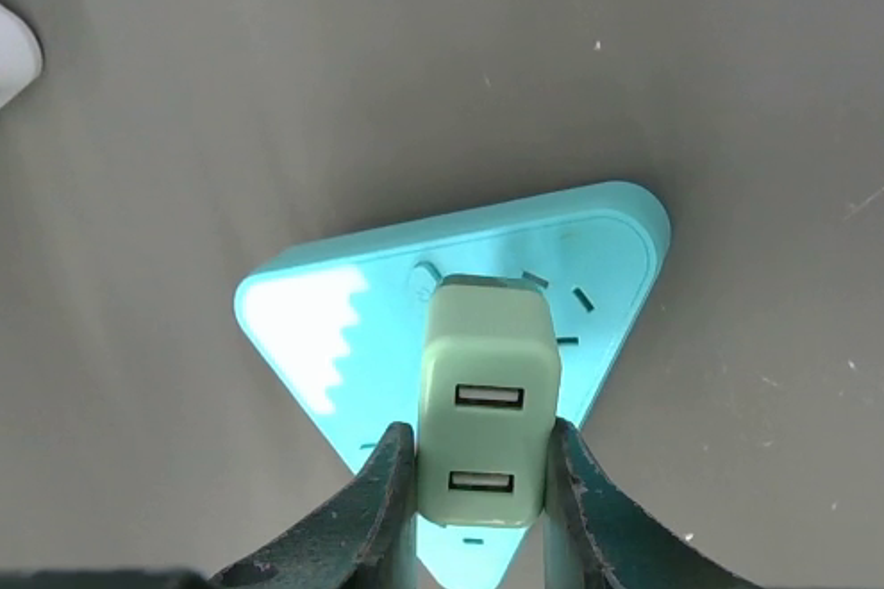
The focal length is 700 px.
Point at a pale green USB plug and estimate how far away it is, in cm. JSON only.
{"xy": [490, 372], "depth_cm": 12.7}
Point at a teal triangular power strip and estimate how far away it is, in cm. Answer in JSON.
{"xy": [334, 313], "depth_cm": 21.6}
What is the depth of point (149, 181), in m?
0.298
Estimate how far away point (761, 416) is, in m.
0.210
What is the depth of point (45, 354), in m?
0.381
